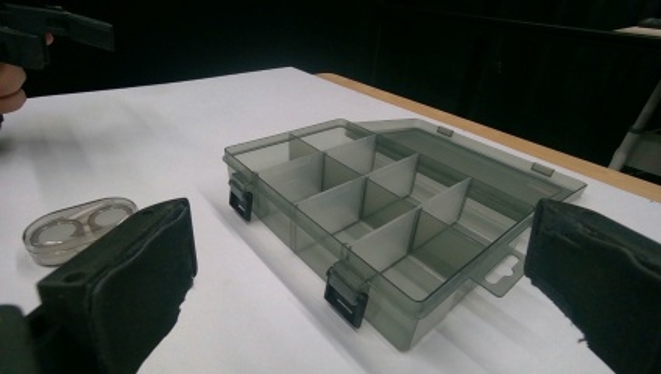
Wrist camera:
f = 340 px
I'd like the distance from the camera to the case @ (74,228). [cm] 22.3 centimeters
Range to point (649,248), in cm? 6.1 centimeters
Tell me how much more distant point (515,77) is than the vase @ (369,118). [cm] not in this picture
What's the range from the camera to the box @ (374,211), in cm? 25.1 centimeters
